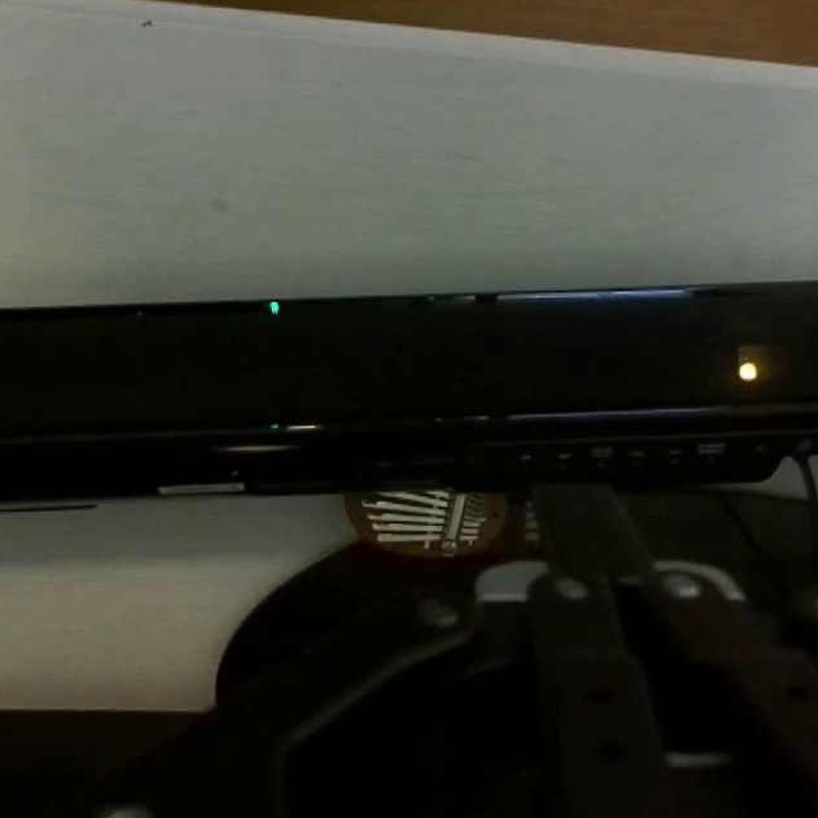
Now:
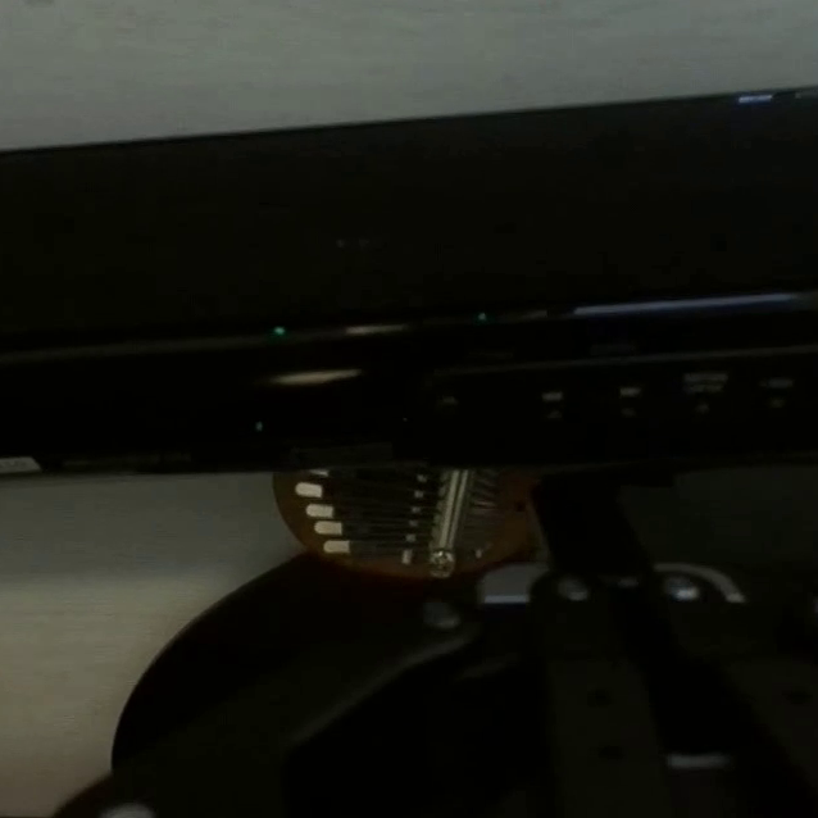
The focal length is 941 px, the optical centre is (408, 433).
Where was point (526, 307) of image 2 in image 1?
[513, 413]
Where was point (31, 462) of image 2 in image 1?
[242, 486]
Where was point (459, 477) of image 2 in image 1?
[462, 496]
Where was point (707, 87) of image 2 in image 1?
[608, 273]
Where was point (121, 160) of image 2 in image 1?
[288, 320]
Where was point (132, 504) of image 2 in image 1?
[244, 511]
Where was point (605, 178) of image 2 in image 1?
[552, 344]
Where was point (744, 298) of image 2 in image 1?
[619, 412]
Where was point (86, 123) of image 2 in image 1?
[239, 279]
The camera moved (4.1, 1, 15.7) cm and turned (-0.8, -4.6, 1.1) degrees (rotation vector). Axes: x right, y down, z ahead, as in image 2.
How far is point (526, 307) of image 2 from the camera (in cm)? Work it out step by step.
In image 1: (513, 413)
Lens distortion: small
With the camera's turn undone = (513, 413) rotated by (0.8, 4.6, -1.1) degrees = (590, 397)
Disparity in y = 397 - 307 = 90 px
Pixels from centre = 397 - 433 = -36 px
Depth = (focal length * move down - pixels from centre * move ahead) / disparity = (941 * 1 - (-36) * 15.7) / 90 = (941 - (-565.2)) / 90 = 1506.2 / 90 = 16.7 cm
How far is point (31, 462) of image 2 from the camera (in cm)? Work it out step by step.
In image 1: (242, 486)
Lens distortion: small
With the camera's turn undone = (242, 486) rotated by (0.8, 4.6, -1.1) degrees = (320, 475)
Disparity in x = 320 - 31 = 289 px
Pixels from centre = 320 - 408 = -88 px
Depth = (focal length * move right - pixels from centre * move ahead) / disparity = (941 * 4.1 - (-88) * 15.7) / 289 = (3858.1 - (-1381.6)) / 289 = 5239.7 / 289 = 18.1 cm
